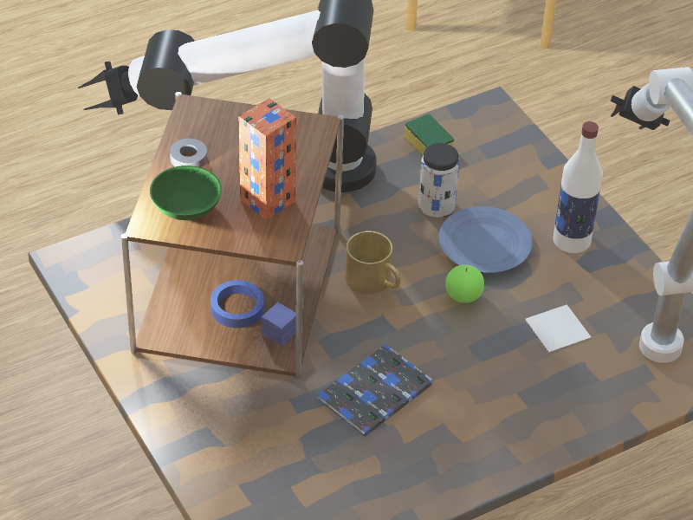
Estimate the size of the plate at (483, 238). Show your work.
True size ~ 18.4 cm
Opposite edges: (442, 225), (529, 253)
Size in pixels = sqrt((529 - 442)**2 + (253 - 225)**2) = 91 px
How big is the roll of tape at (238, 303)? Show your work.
True size ~ 10.0 cm
Opposite edges: (210, 303), (263, 303)
Size in pixels = 263 - 210 = 53 px
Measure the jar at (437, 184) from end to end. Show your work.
True size ~ 15.3 cm
Opposite edges: (435, 217), (441, 143)
Size in pixels = sqrt((441 - 435)**2 + (217 - 143)**2) = 74 px
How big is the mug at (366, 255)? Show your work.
True size ~ 12.0 cm
Opposite edges: (361, 232), (376, 292)
Size in pixels = sqrt((376 - 361)**2 + (292 - 232)**2) = 62 px
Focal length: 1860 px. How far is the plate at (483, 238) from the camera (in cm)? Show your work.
Distance from the camera = focal length * true size / size in pixels = 1860 * 18.4 / 91 = 376.1 cm
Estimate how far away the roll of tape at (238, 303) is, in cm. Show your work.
Distance from the camera = focal length * true size / size in pixels = 1860 * 10.0 / 53 = 350.9 cm
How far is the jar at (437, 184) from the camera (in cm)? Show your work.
Distance from the camera = focal length * true size / size in pixels = 1860 * 15.3 / 74 = 384.6 cm
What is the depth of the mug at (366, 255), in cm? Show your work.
Distance from the camera = focal length * true size / size in pixels = 1860 * 12.0 / 62 = 360.0 cm
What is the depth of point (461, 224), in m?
3.721
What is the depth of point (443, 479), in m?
3.283
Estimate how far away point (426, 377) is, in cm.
343.3
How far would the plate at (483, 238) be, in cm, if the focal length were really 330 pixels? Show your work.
Distance from the camera = focal length * true size / size in pixels = 330 * 18.4 / 91 = 66.7 cm
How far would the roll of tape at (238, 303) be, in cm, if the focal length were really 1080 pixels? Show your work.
Distance from the camera = focal length * true size / size in pixels = 1080 * 10.0 / 53 = 203.8 cm
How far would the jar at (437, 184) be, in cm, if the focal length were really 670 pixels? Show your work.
Distance from the camera = focal length * true size / size in pixels = 670 * 15.3 / 74 = 138.5 cm
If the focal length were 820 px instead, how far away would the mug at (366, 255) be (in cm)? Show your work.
Distance from the camera = focal length * true size / size in pixels = 820 * 12.0 / 62 = 158.7 cm
